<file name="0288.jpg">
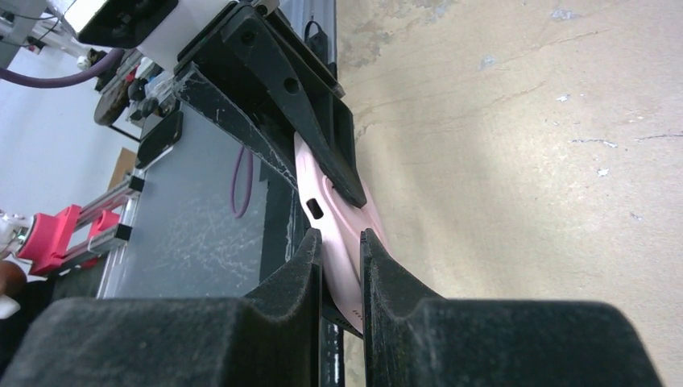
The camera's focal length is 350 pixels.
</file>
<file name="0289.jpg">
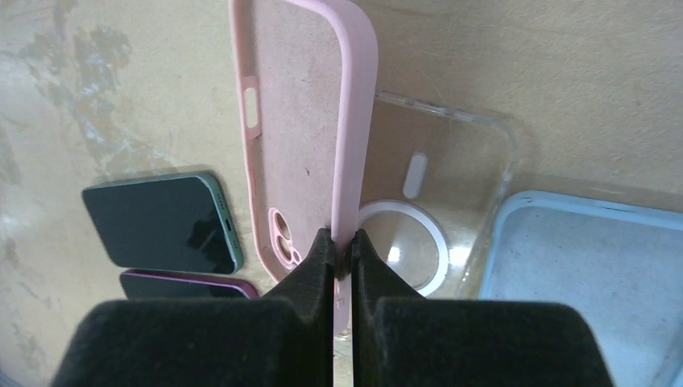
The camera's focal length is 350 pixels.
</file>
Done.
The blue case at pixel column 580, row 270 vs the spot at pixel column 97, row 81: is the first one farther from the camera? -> no
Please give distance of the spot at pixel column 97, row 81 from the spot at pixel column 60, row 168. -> 11.2 centimetres
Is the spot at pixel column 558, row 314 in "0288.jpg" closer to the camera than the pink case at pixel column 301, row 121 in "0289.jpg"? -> yes
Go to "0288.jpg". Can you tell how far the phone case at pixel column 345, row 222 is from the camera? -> 17.5 centimetres
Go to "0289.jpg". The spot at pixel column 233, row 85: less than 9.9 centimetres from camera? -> no
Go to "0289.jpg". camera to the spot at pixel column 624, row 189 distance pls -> 12.6 centimetres
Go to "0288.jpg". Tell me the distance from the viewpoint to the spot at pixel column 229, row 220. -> 48.7 centimetres
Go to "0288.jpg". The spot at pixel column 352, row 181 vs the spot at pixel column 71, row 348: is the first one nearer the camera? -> no
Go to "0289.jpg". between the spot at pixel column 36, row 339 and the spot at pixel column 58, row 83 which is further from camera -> the spot at pixel column 36, row 339
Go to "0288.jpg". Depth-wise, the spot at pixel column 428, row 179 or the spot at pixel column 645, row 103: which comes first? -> the spot at pixel column 645, row 103
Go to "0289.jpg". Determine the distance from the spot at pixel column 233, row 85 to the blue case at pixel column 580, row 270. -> 18.4 centimetres
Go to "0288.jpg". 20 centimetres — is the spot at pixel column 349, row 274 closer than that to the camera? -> yes
